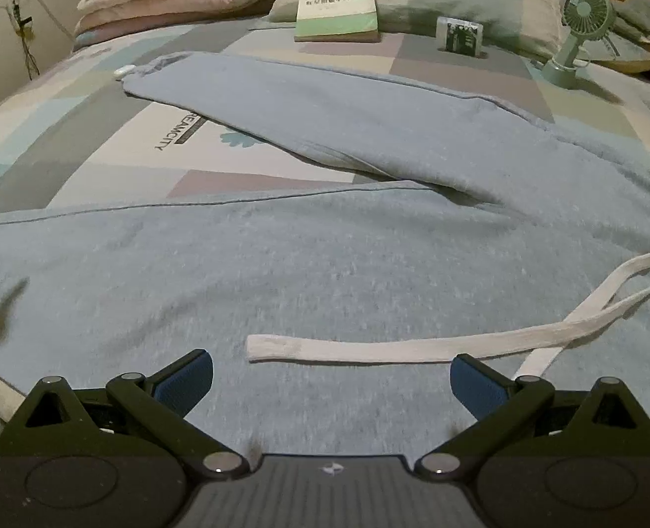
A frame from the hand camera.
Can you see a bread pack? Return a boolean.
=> false
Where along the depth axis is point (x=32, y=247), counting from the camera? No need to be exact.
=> 295 mm
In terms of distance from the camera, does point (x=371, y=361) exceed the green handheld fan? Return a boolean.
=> false
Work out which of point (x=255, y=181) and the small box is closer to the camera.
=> point (x=255, y=181)
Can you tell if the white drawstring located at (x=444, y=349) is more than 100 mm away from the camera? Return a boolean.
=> true
